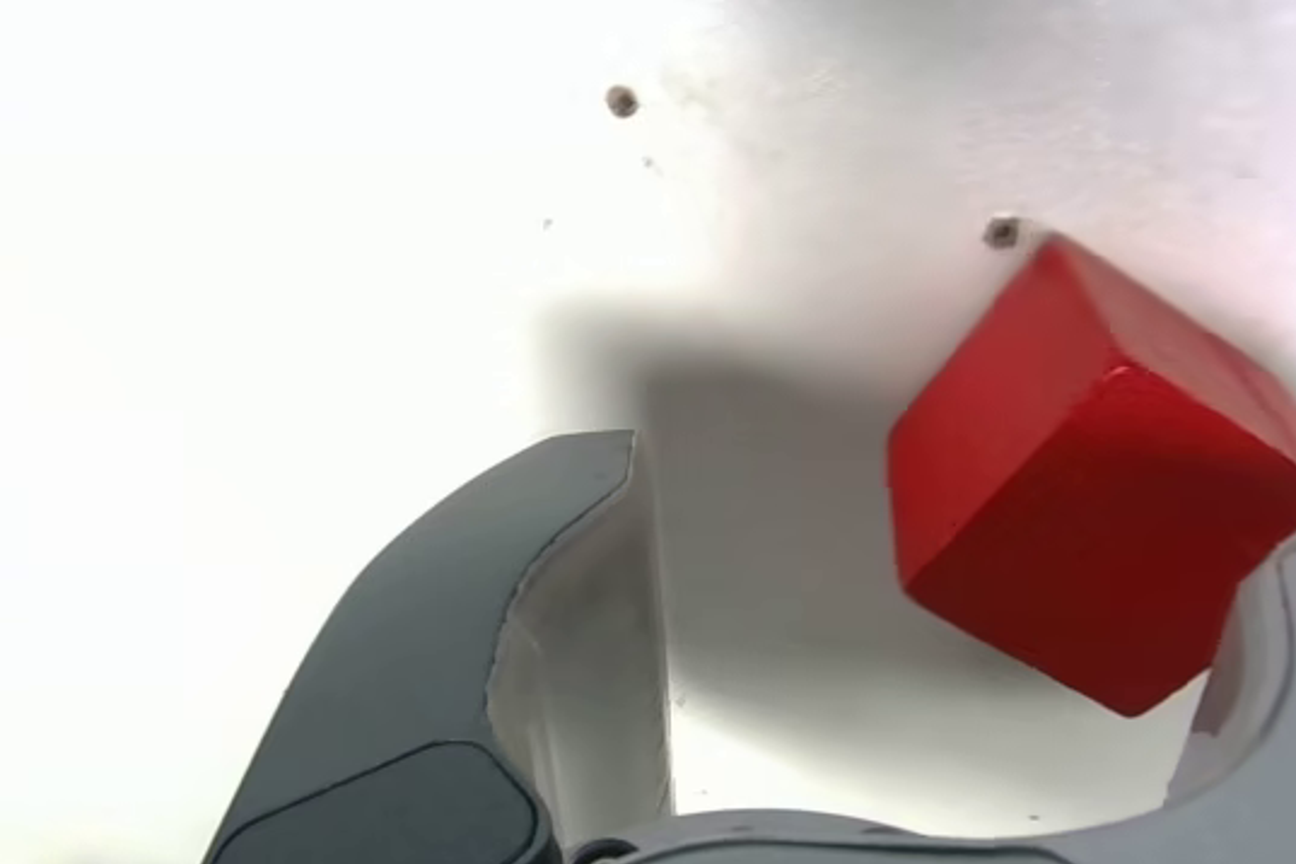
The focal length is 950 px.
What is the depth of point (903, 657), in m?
0.179
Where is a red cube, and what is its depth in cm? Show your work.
Position in the image: (1104, 503)
Endpoints: (978, 635), (1177, 389)
Size in the image = sqrt((1177 - 978)^2 + (635 - 389)^2) = 316 px
Real size: about 3.8 cm
Depth = focal length * real size / size in the image = 950 * 3.8 / 316 = 11.4 cm
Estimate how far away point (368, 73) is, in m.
0.138
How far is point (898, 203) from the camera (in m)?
0.130
